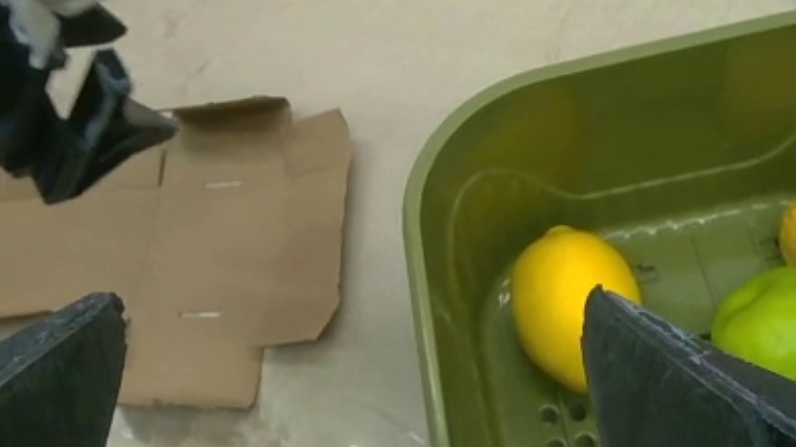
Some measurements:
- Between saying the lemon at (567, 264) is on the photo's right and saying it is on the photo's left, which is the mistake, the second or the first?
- The second
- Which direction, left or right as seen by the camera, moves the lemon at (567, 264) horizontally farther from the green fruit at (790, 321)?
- Left
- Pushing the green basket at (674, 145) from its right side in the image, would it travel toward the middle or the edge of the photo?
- The middle
